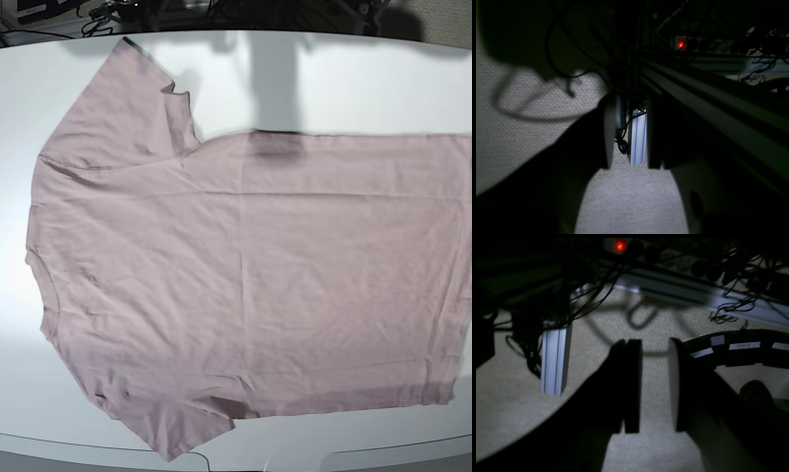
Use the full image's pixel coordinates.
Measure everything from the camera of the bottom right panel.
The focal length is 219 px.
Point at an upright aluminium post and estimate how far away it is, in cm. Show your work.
Pixel: (554, 358)
Edge pixels: (541, 358), (568, 360)
Size in pixels = sqrt((568 - 541)^2 + (360 - 358)^2) = 27 px
Actual size ≈ 7.5 cm
Distance from the camera = focal length * actual size / size in pixels = 219 * 7.5 / 27 = 60.8 cm
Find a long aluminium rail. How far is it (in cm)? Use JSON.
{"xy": [716, 299], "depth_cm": 57.7}
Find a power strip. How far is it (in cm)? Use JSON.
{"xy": [668, 264], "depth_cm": 55.3}
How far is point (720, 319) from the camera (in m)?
0.667
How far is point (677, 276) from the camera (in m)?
0.564
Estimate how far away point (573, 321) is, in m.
0.636
